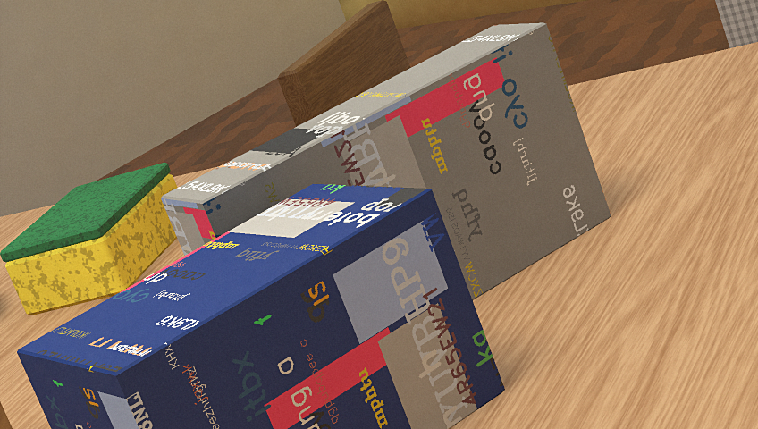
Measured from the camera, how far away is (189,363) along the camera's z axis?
21.41 inches

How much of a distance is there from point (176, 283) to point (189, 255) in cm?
2.8

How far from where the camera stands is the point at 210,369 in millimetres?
548

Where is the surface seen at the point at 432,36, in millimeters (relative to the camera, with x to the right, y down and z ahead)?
(142, -477, 4801)

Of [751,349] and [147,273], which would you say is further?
[147,273]

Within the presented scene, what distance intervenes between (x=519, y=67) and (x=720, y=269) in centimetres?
12.1

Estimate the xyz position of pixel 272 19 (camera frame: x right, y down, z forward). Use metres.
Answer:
(-0.298, -0.545, 5.003)

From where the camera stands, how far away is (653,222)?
72.0 centimetres

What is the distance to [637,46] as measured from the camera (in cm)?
392.8

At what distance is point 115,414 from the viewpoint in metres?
0.544

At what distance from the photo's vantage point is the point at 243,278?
573mm

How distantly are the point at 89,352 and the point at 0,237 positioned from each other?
1.856ft

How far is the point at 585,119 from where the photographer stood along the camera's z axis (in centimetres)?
89.3

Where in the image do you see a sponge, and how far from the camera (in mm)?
(92, 241), 886 mm

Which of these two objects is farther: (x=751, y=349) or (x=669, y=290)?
(x=669, y=290)

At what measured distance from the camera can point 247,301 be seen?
0.555 metres

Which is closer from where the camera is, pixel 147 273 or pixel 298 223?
pixel 298 223

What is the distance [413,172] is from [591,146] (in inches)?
7.10
